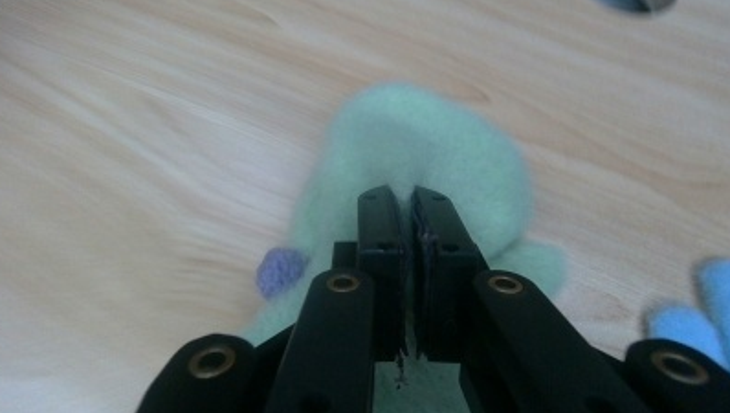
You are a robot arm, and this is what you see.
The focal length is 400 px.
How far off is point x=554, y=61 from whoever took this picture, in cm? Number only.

17.4

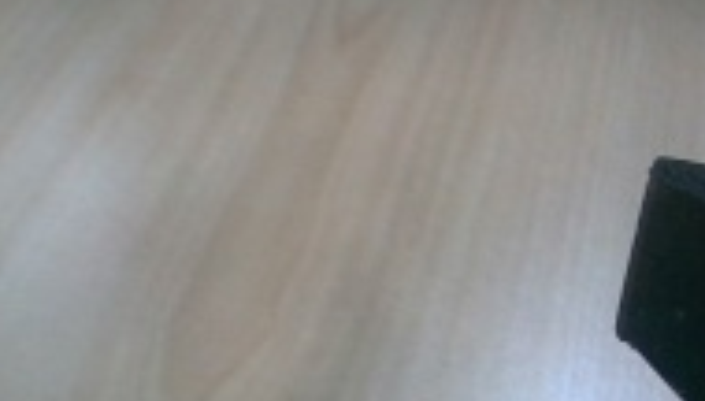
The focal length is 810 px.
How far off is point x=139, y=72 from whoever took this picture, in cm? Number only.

23.2

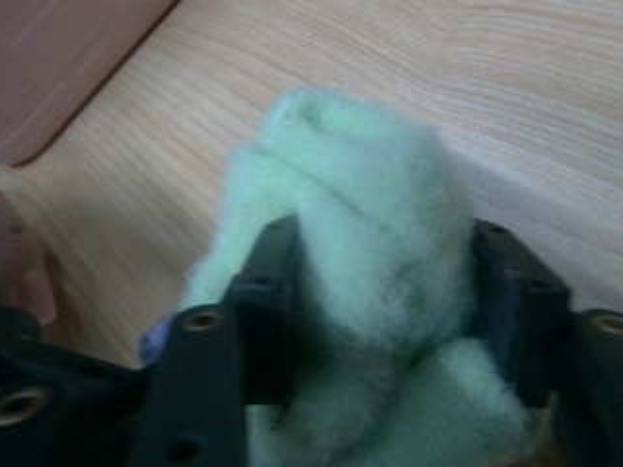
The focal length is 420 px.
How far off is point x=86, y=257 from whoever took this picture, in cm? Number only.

17.9

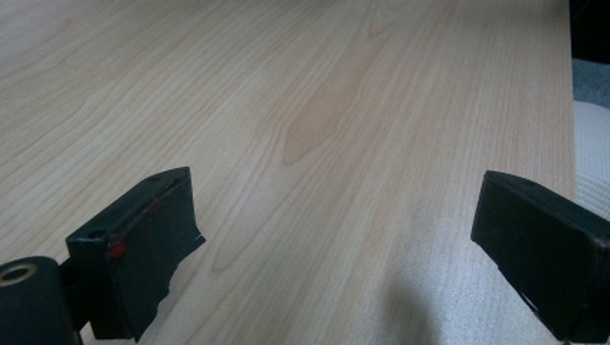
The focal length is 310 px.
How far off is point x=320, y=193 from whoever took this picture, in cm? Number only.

14.3

